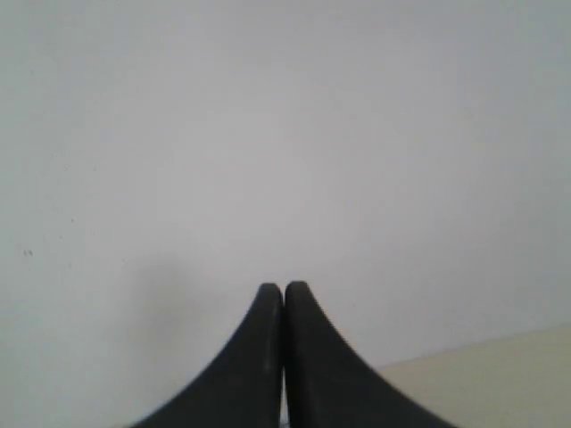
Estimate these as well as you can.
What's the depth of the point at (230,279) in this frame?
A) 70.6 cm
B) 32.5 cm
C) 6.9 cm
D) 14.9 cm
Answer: A)
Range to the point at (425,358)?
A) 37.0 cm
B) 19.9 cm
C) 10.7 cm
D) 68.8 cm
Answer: D)
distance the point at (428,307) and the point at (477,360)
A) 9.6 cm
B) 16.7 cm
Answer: A)
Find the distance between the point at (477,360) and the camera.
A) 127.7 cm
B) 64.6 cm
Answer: B)
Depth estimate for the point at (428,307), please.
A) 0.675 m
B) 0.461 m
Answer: A)
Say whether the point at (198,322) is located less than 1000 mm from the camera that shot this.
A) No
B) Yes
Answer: B)
